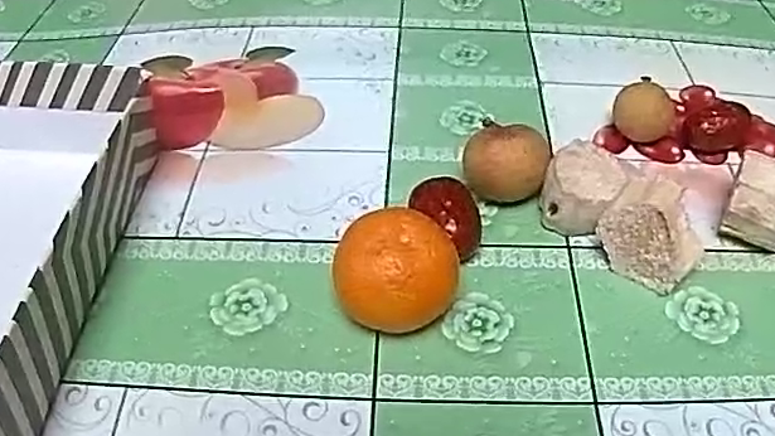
Which half of a mirrored copy of this photo contains the brown round fruit located at 508,160, left or right? Left.
If the brown round fruit located at 508,160 slid sideways at a constant speed, which way, right or left, would get it out of the photo sooner? Right.
To set a cup down as far from the striped-rim white tray located at 80,245 as possible, which side of the image should it go on, right or left? Right.
Starting from the centre of the picture, which direction leads toward the striped-rim white tray located at 80,245, left or right? Left.
